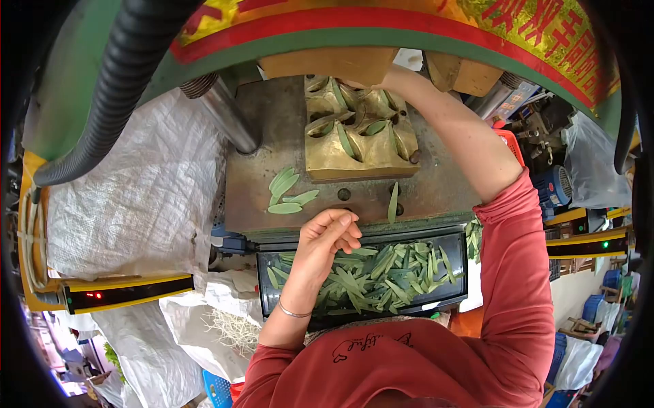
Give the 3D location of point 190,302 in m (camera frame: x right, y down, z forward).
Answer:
(-0.350, 0.245, 0.404)

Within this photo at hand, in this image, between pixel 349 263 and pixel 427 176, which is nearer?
pixel 427 176

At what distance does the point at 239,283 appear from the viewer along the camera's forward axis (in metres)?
0.580

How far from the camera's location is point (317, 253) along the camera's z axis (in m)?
0.271

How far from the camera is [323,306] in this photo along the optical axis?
416mm

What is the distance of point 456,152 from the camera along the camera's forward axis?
0.665 ft

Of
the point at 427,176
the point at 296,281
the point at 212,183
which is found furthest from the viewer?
the point at 212,183

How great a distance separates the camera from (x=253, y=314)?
45.3 cm

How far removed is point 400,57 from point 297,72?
5.64 inches

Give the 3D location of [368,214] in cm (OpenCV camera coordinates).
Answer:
(6.2, 1.4, 32.4)

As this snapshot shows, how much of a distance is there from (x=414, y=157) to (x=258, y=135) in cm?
27.7

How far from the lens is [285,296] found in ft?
0.954

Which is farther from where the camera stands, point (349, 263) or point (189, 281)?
point (349, 263)

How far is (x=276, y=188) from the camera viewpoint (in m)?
0.337

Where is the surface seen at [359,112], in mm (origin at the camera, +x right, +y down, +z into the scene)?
(47, -140, 292)

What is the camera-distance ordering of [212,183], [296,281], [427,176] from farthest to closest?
[212,183] → [427,176] → [296,281]

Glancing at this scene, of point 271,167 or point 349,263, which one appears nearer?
point 271,167

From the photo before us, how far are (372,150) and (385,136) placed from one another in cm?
2.7

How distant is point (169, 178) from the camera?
257 millimetres

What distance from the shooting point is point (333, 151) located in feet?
0.916

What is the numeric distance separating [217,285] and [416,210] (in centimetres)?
46.5

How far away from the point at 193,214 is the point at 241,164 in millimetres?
133

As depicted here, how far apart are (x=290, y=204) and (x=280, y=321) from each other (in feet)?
0.636
